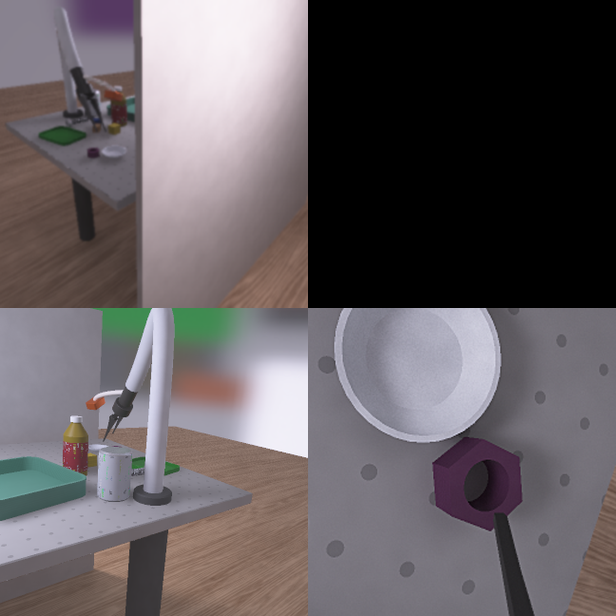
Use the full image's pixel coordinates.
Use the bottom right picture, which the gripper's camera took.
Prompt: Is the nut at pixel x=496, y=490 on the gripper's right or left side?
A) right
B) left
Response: A)

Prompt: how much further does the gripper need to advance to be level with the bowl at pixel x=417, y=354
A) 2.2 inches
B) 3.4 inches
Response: B)

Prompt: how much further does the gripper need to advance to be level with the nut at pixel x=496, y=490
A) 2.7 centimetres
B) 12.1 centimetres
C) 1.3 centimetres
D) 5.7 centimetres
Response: D)

